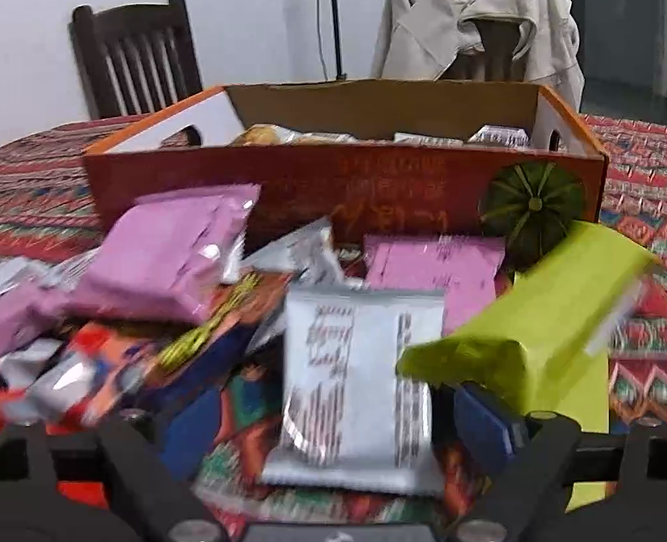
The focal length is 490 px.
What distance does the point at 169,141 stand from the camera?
0.382m

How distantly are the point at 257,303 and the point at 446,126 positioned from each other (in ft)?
1.018

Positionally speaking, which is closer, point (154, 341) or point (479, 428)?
point (479, 428)

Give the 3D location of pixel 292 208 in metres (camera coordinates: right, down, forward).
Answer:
(-0.023, -0.035, 0.268)

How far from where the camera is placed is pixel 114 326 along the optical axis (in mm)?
191

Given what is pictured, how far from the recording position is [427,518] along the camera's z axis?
0.453 feet

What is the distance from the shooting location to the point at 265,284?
0.217 metres

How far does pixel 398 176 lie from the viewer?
0.246 metres

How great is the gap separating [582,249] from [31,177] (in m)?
0.592

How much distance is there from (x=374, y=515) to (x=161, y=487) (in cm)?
9.6

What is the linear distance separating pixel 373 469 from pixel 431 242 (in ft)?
0.437

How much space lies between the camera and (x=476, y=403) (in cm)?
11.5

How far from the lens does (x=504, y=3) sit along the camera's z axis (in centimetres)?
103.2

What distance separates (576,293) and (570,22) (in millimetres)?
1156

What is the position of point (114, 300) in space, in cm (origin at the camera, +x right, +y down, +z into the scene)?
(-9.1, 1.2, 19.0)

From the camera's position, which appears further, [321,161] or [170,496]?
[321,161]

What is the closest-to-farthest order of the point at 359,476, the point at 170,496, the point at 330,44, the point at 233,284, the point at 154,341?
the point at 170,496 < the point at 359,476 < the point at 154,341 < the point at 233,284 < the point at 330,44

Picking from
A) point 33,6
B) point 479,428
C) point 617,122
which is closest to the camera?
point 479,428

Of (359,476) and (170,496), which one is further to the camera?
(359,476)

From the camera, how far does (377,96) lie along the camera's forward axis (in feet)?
1.439

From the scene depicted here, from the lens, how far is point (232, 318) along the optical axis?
7.30 inches

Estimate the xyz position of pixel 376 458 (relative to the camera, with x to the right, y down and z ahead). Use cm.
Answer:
(1.4, 6.0, 14.9)

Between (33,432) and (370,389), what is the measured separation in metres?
0.112
